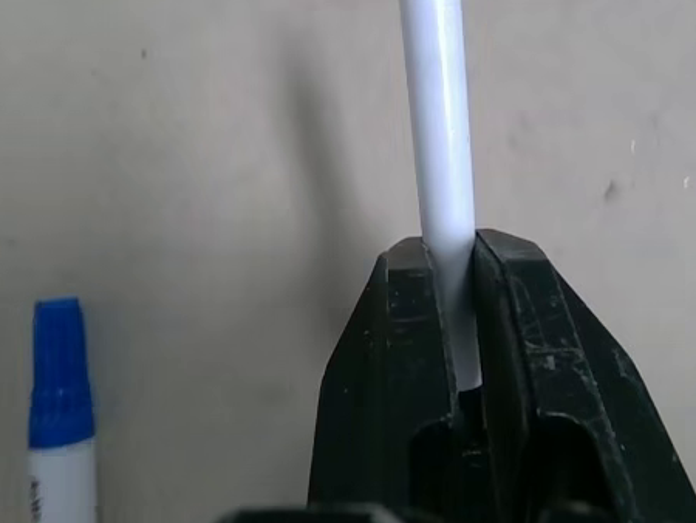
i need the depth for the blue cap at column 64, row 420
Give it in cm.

12.8

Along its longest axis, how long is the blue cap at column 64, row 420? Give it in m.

0.031

